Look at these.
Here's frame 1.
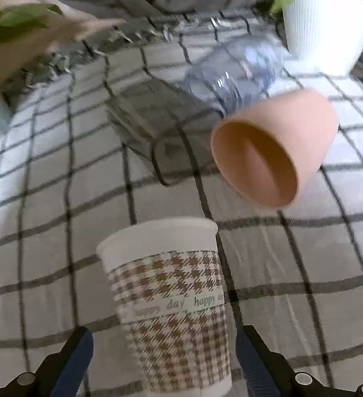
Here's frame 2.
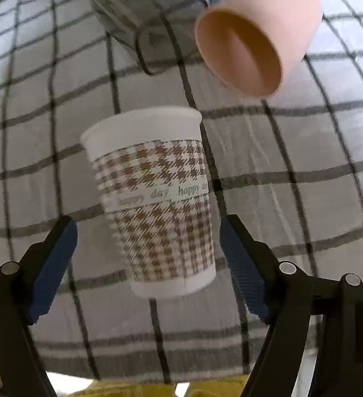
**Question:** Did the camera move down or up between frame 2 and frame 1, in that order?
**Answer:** up

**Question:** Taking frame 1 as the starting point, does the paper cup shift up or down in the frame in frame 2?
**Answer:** up

